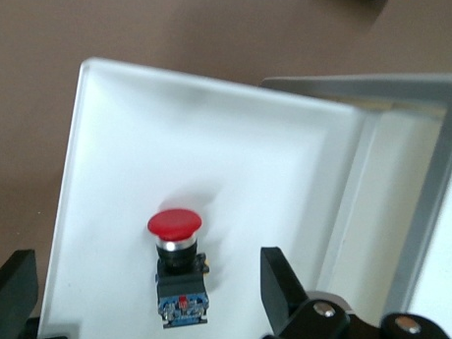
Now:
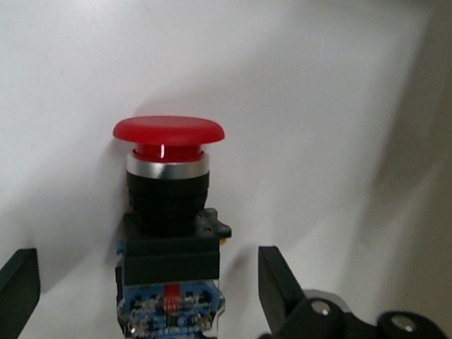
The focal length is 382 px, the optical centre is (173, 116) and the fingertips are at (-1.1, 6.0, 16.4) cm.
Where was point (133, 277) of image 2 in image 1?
[163, 293]
